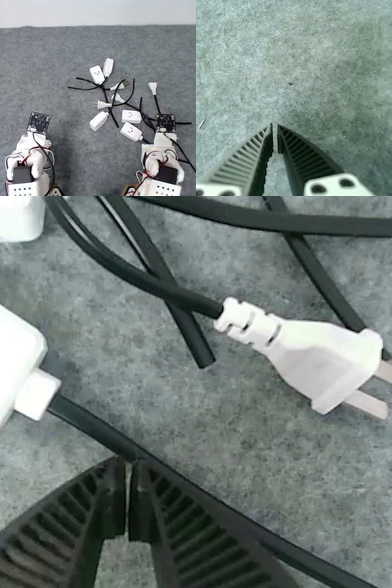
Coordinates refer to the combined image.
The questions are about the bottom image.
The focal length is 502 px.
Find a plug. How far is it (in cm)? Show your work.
Location: (323, 363)
Edges: (307, 397), (324, 323)
Span in the image = √((324 - 307)² + (397 - 323)²) = 76 px
Physical span ≈ 2.0 cm
Depth = focal length × physical span / span in the image = 502 × 2.0 / 76 = 13.2 cm
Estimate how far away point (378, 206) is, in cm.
14.7
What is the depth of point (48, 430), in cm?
13.6
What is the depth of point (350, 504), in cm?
14.0
